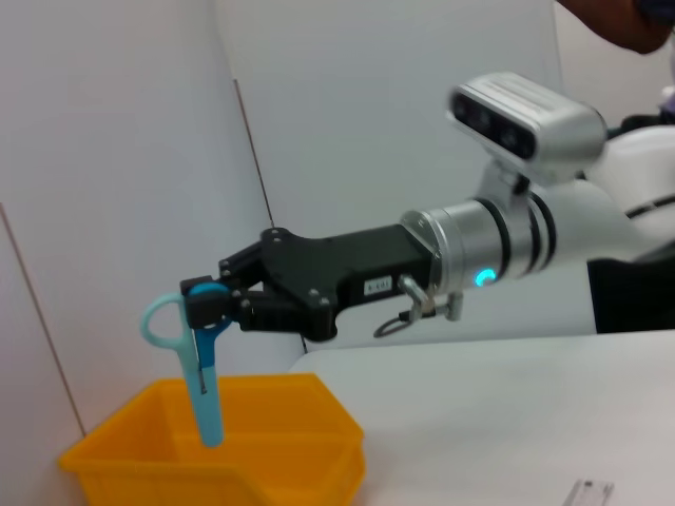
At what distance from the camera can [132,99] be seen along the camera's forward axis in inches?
26.67

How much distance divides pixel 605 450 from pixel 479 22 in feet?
1.551

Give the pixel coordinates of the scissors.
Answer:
(198, 369)

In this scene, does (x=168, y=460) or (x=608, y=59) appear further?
(x=608, y=59)

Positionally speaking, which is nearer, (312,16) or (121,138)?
(121,138)

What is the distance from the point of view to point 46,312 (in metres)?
0.556

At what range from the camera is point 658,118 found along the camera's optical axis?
3.837 ft

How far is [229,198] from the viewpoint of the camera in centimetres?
81.8

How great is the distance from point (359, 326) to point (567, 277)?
11.30 inches

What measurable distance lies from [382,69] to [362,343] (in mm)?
379

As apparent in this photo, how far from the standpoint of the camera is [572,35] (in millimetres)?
1923

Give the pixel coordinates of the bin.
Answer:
(222, 444)

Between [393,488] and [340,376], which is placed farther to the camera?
[340,376]

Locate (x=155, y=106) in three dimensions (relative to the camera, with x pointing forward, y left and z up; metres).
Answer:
(0.710, 0.191, 0.163)

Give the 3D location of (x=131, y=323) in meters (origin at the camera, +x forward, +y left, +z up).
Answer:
(0.643, 0.198, -0.068)

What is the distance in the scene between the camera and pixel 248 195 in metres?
0.858

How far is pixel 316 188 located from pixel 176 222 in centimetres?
22.0

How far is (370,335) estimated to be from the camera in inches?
35.92

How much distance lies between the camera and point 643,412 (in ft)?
2.019
